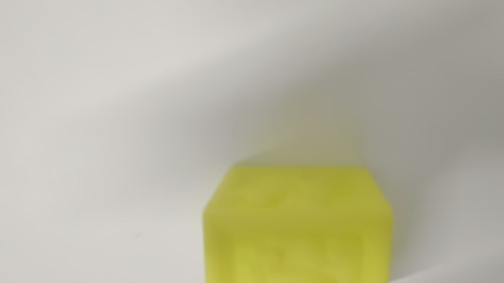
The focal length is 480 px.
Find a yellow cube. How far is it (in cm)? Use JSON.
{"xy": [298, 237], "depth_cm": 13.6}
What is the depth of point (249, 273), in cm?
14.0
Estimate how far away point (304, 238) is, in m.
0.14
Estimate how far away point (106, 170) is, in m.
0.18
